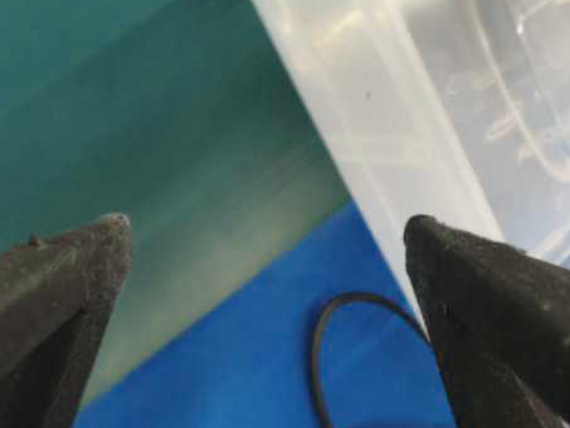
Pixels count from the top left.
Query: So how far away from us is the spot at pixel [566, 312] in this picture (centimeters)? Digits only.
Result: 10.5
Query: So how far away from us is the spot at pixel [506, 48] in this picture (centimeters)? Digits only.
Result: 31.7
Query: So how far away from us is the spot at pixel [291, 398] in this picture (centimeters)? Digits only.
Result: 32.0
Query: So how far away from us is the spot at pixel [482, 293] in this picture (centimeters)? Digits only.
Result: 12.2
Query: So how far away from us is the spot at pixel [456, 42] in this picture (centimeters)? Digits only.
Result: 30.9
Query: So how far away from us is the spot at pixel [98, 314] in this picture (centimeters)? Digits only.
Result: 14.9
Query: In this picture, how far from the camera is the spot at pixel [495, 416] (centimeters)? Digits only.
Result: 13.1
